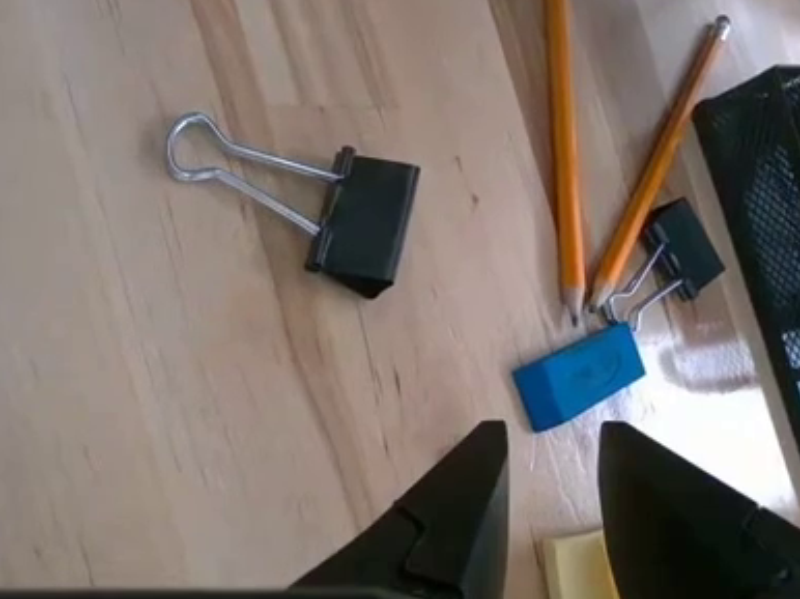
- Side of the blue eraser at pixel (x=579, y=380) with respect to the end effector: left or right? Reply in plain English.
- Hmm, right.
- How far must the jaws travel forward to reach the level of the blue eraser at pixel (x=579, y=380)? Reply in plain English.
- I'd say 87 millimeters.
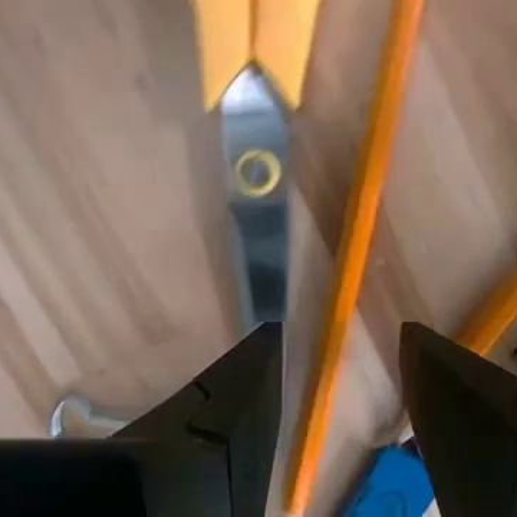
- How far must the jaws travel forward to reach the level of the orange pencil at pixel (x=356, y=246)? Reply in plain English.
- I'd say 11 millimeters.
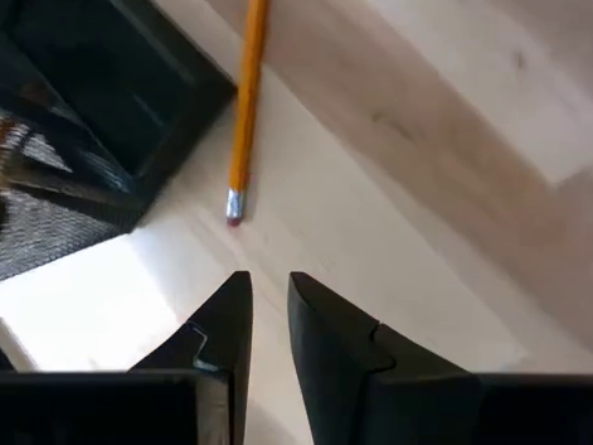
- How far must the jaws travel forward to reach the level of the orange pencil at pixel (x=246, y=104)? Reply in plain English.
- I'd say 95 millimeters.
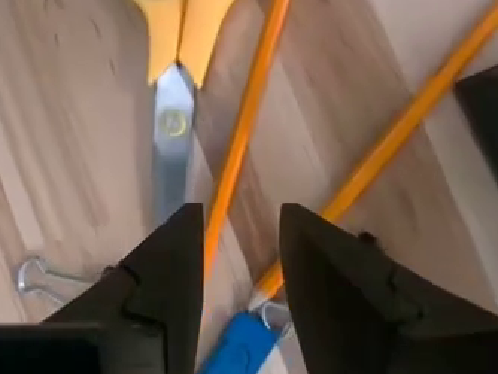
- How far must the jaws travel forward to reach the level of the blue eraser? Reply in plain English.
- I'd say 49 millimeters.
